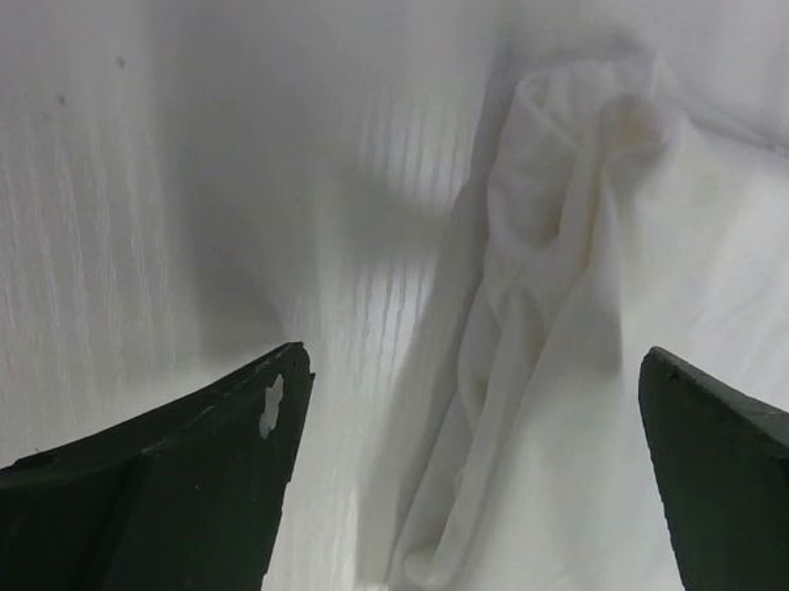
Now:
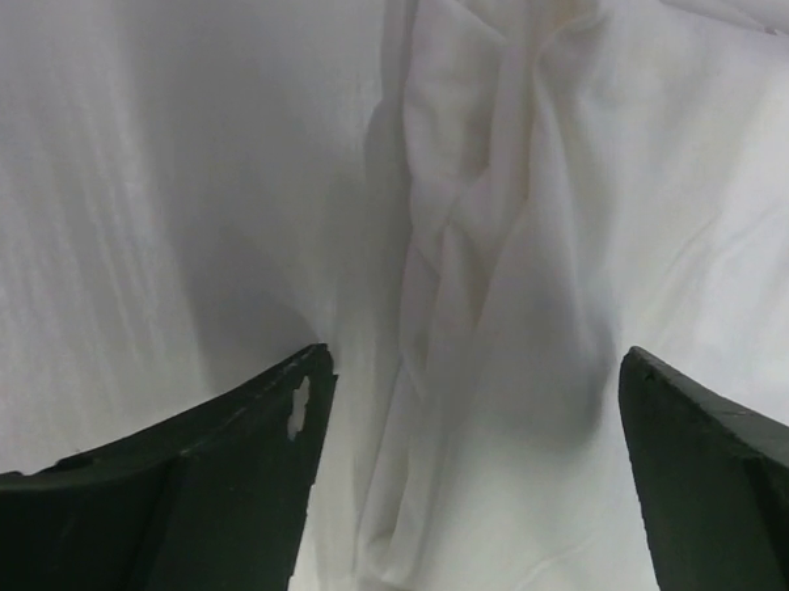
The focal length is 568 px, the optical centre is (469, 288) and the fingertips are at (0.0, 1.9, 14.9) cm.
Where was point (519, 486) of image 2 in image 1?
[553, 507]
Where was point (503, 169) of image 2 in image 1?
[569, 244]
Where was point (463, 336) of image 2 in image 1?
[518, 377]
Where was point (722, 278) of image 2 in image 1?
[724, 343]
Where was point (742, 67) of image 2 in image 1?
[754, 179]
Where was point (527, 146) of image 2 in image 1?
[586, 228]
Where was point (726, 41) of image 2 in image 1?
[744, 158]
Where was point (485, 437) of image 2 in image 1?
[529, 463]
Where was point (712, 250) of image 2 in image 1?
[716, 321]
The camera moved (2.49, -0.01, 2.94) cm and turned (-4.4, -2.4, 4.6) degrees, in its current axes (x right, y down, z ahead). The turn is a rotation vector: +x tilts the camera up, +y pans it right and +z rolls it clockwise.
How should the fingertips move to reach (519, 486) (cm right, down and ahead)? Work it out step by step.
In image 1: (553, 507)
Lens distortion: small
Without the rotation = (553, 507) rotated by (4.4, 2.4, -4.6) degrees = (590, 452)
Parallax in x = 590 - 519 = 71 px
Pixels from centre = 590 - 469 = 121 px
Depth = (focal length · move right - pixels from centre · move ahead) / parallax = (568 · 2.49 - 121 · 2.94) / 71 = (1414.32 - 355.74) / 71 = 1058.58 / 71 = 14.9 cm
Right of the camera = (x - centre x) · depth / focal length = (519 - 469) · 14.9 / 568 = 1.3 cm
Down from the camera = (y - centre y) · depth / focal length = (486 - 288) · 14.9 / 568 = 5.2 cm
From the fingertips = (right, down, depth) - fingertips = (1.3, 5.2, 14.9) - (0.0, 1.9, 14.9) = (1.3, 3.3, 0.0) cm
Would closing now pinch that exact spot? no
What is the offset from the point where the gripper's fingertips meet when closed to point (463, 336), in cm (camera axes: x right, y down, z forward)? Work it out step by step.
In image 1: (518, 377)
Lens distortion: small
Without the rotation = (518, 377) rotated by (4.4, 2.4, -4.6) degrees = (547, 328)
Parallax in x = 547 - 463 = 84 px
Pixels from centre = 547 - 469 = 78 px
Depth = (focal length · move right - pixels from centre · move ahead) / parallax = (568 · 2.49 - 78 · 2.94) / 84 = (1414.32 - 229.32) / 84 = 1185 / 84 = 14.1 cm
Right of the camera = (x - centre x) · depth / focal length = (463 - 469) · 14.1 / 568 = -0.1 cm
Down from the camera = (y - centre y) · depth / focal length = (336 - 288) · 14.1 / 568 = 1.2 cm
From the fingertips = (right, down, depth) - fingertips = (-0.1, 1.2, 14.1) - (0.0, 1.9, 14.9) = (-0.1, -0.7, -0.8) cm
Would closing now pinch that exact spot? maybe
